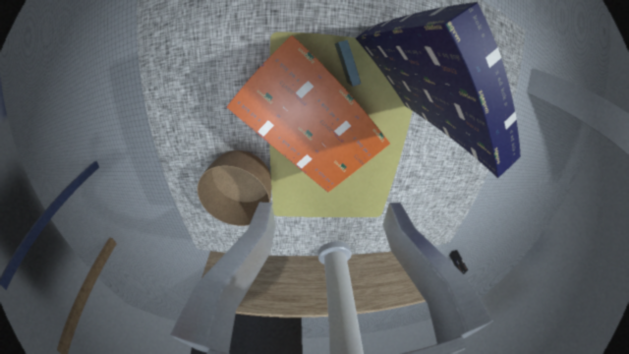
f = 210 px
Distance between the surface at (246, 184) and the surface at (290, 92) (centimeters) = 23.4
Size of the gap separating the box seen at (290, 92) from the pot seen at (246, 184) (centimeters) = 6.8
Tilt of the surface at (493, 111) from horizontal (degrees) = 0
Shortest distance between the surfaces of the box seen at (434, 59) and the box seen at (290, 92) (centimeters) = 6.7
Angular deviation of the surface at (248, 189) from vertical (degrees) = 90
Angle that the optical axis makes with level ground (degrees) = 56
